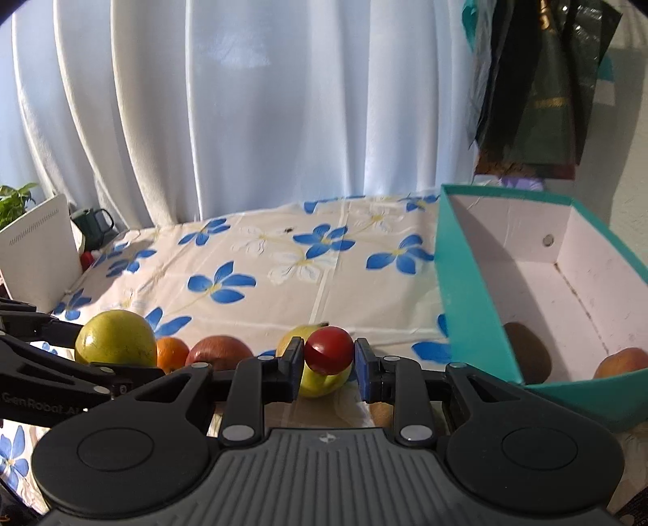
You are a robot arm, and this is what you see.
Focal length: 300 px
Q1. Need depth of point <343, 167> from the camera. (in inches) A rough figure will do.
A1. From where the picture was taken, point <343, 167> is about 23 inches away.

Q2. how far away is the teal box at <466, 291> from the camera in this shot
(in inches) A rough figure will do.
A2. The distance between the lens and the teal box at <466, 291> is 9 inches.

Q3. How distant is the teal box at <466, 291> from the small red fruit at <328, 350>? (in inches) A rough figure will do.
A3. The distance separating the small red fruit at <328, 350> and the teal box at <466, 291> is roughly 6 inches.

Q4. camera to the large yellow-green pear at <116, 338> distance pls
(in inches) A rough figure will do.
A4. The distance between the camera and the large yellow-green pear at <116, 338> comes out to 5 inches.

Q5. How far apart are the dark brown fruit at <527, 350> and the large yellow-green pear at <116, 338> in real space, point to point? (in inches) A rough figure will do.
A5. Measured point to point, the dark brown fruit at <527, 350> and the large yellow-green pear at <116, 338> are 12 inches apart.

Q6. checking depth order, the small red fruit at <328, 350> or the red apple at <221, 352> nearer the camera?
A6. Weighing the small red fruit at <328, 350> against the red apple at <221, 352> for camera distance, the nearer is the small red fruit.

